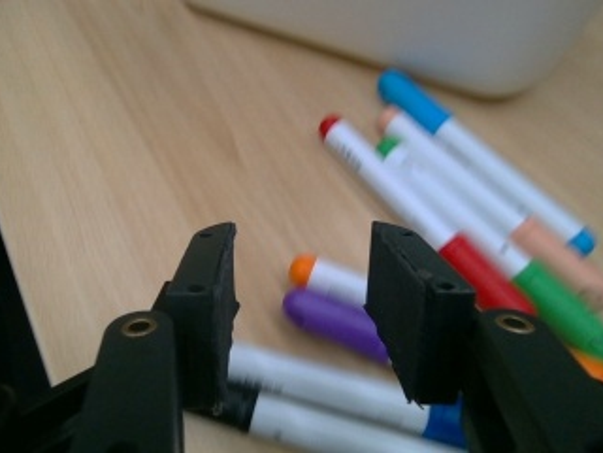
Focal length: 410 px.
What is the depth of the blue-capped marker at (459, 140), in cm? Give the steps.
Physical span ~ 13.4 cm
Endpoints: (380, 76), (593, 249)
Span in pixels = sqrt((593 - 380)**2 + (249 - 76)**2) = 274 px
Depth = focal length * physical span / span in pixels = 410 * 13.4 / 274 = 20.1 cm
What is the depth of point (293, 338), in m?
0.180
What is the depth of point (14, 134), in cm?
23.0
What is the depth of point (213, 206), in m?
0.209
